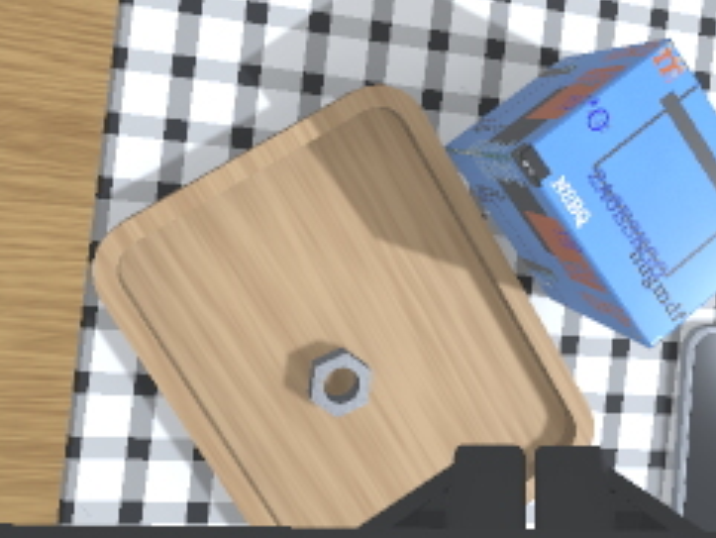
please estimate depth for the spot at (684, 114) 26.3 cm from the camera.
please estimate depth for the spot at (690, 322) 36.7 cm from the camera.
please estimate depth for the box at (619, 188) 26.3 cm from the camera.
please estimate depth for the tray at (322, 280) 33.9 cm from the camera.
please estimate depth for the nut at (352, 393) 34.1 cm from the camera.
